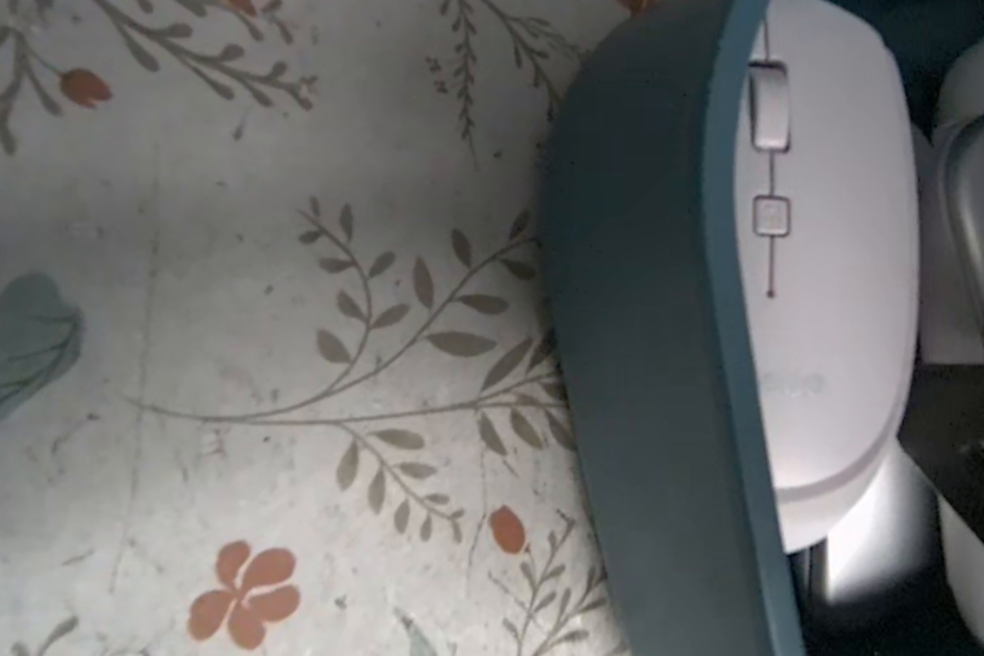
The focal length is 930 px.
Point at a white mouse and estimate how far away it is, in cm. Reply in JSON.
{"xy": [823, 122], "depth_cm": 16.2}
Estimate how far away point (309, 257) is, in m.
0.153
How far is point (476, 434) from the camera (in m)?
0.171
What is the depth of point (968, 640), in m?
0.211
